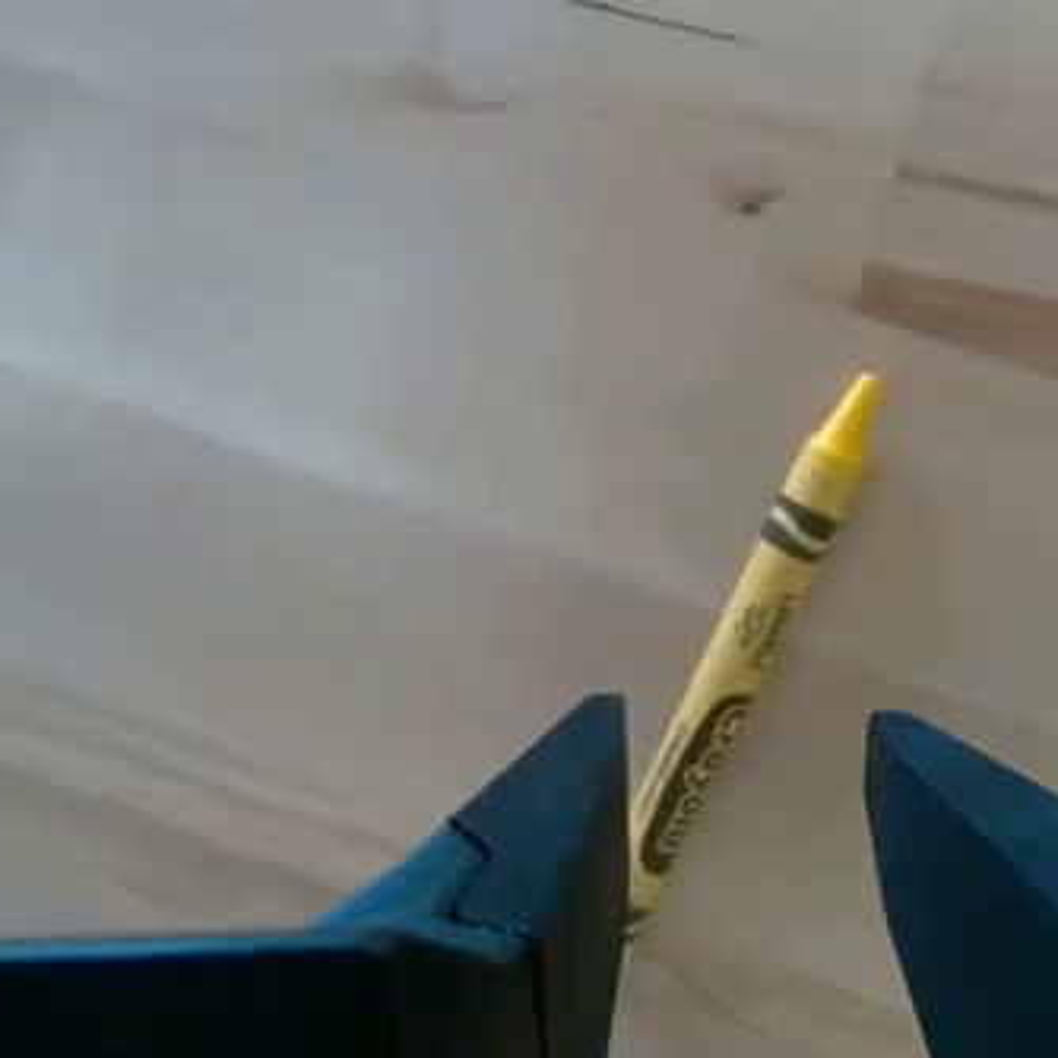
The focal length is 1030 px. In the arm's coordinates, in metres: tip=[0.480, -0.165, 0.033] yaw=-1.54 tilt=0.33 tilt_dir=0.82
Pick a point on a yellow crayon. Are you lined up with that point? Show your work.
Yellow crayon: at (818, 492)
Where the gripper would land: (811, 672)
Error right in the picture ≈ 0.002 m
Error up in the picture ≈ 0.025 m
Picture right, in the arm's axes = (cos(yaw), sin(yaw)) = (cos(-1.54), sin(-1.54)) = (0.031, -1.000)
Picture up, in the arm's axes = (-sin(yaw), cos(yaw)) = (1.000, 0.031)
Move = error right · picture right + error up · picture up = 0.002 · (0.031, -1.000) + 0.025 · (1.000, 0.031) = (0.025, -0.001) m
New position = tip + move = (0.480, -0.165) + (0.025, -0.001) = (0.505, -0.166) m
Distance to move = √(0.025² + (-0.001)²) = 0.025 m
Lined up (within 0.02 m)? 0.025 ≥ 0.02, so no
